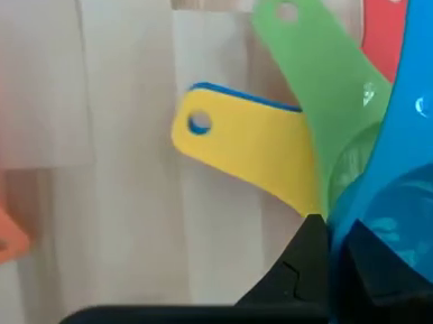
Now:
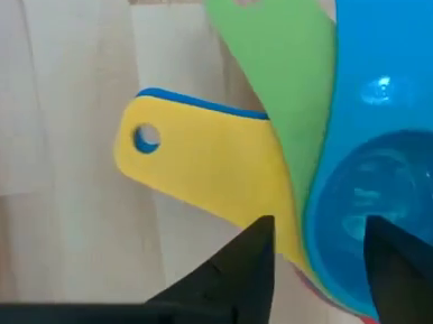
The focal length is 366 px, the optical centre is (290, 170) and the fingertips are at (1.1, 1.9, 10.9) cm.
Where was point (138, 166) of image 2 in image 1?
[192, 144]
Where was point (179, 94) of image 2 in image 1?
[230, 89]
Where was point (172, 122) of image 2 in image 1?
[223, 111]
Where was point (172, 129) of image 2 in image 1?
[223, 116]
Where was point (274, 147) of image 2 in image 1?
[306, 137]
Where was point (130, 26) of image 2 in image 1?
[171, 28]
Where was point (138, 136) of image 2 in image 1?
[191, 120]
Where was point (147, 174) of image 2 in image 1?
[200, 151]
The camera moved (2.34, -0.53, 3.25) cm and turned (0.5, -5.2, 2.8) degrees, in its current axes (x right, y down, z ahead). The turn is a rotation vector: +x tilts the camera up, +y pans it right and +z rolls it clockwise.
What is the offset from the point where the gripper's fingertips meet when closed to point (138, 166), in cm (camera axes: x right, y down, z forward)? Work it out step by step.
Match in image 1: (192, 144)
Lens distortion: small
Corrected for the turn = (192, 144) rotated by (-0.5, 5.2, -2.8) degrees = (226, 152)
Shift in x = 226 − 138 = 88 px
Pixels from centre = 226 − 290 = -64 px
Depth = (focal length × move right − pixels from centre × move ahead) / shift = (366 × 2.34 − (-64) × 3.25) / 88 = (856.44 − (-208)) / 88 = 1064.44 / 88 = 12.1 cm
Right of the camera = (x − centre x) × depth / focal length = (138 − 290) × 12.1 / 366 = -5.0 cm
Down from the camera = (y − centre y) × depth / focal length = (166 − 170) × 12.1 / 366 = -0.1 cm
Offset = (right, down, depth) − fingertips = (-5.0, -0.1, 12.1) − (1.1, 1.9, 10.9) = (-6.1, -2.0, 1.2) cm
Is that point where the fingertips would close? no
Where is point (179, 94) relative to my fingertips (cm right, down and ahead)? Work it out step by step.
Match in image 1: (230, 89)
Lens distortion: small
Corrected for the turn = (230, 89) rotated by (-0.5, 5.2, -2.8) degrees = (260, 95)
Shift in x = 260 − 179 = 81 px
Pixels from centre = 260 − 290 = -30 px
Depth = (focal length × move right − pixels from centre × move ahead) / shift = (366 × 2.34 − (-30) × 3.25) / 81 = (856.44 − (-97.5)) / 81 = 953.94 / 81 = 11.8 cm
Right of the camera = (x − centre x) × depth / focal length = (179 − 290) × 11.8 / 366 = -3.6 cm
Down from the camera = (y − centre y) × depth / focal length = (94 − 170) × 11.8 / 366 = -2.5 cm
Offset = (right, down, depth) − fingertips = (-3.6, -2.5, 11.8) − (1.1, 1.9, 10.9) = (-4.7, -4.4, 0.9) cm
Is that point where the fingertips would close? no
